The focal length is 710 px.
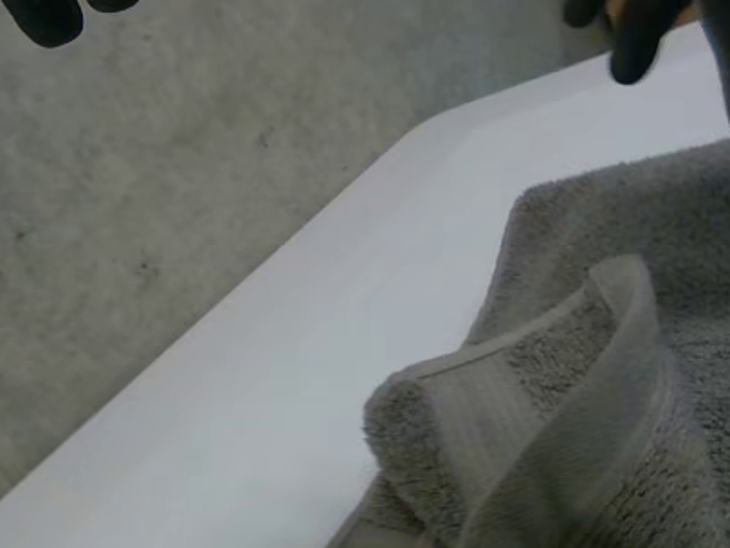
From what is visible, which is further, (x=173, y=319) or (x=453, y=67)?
(x=453, y=67)

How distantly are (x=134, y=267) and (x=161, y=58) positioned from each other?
219 millimetres

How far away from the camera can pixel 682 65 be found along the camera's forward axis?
561 millimetres

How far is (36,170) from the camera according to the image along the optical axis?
615 millimetres

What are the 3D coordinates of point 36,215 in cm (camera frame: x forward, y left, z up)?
(61.3, 29.2, 5.2)

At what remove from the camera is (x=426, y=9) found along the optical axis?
983 mm

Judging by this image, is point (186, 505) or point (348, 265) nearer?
point (186, 505)

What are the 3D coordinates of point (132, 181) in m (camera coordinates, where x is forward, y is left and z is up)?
(0.675, 0.227, 0.091)

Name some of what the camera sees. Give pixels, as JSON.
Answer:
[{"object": "towel", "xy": [599, 469]}]

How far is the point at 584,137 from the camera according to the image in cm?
54.3

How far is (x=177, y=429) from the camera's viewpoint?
501 millimetres

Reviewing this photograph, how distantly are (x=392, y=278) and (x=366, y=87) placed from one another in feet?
1.446

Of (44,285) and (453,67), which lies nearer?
(44,285)

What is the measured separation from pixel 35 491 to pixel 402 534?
395 millimetres

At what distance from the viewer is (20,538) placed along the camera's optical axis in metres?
0.488

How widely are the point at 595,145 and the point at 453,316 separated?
194 mm

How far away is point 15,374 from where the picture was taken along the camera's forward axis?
592 mm

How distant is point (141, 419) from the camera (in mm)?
557
